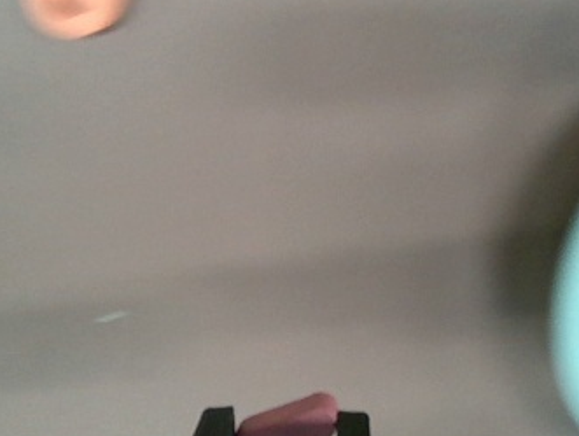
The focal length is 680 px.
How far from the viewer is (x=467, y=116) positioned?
0.765 feet

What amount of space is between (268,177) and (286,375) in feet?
0.277

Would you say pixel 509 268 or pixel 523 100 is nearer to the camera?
pixel 523 100

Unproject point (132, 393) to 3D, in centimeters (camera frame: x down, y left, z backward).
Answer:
(7.0, 6.2, -27.6)

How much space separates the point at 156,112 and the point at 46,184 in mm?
47

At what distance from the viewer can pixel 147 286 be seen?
0.843 ft

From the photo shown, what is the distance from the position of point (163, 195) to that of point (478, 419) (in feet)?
0.532

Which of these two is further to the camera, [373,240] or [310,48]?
[373,240]

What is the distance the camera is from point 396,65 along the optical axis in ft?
0.742

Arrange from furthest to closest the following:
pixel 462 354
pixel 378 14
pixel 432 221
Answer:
1. pixel 462 354
2. pixel 432 221
3. pixel 378 14

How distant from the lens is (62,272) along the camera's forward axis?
0.254 m

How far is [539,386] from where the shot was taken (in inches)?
10.99

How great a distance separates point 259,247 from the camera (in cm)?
25.2

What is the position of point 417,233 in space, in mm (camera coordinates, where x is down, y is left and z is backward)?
(6, -48, -250)

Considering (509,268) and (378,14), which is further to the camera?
(509,268)

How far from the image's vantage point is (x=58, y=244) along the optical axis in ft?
0.817

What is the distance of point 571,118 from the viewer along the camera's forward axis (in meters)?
0.234

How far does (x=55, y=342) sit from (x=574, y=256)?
0.194 meters

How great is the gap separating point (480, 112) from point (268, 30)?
7.8 centimetres

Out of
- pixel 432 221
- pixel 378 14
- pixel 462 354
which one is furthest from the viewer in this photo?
pixel 462 354

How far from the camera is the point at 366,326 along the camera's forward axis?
10.47 inches

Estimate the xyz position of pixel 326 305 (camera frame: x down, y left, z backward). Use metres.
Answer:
(0.034, -0.014, -0.262)

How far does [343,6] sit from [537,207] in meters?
0.103
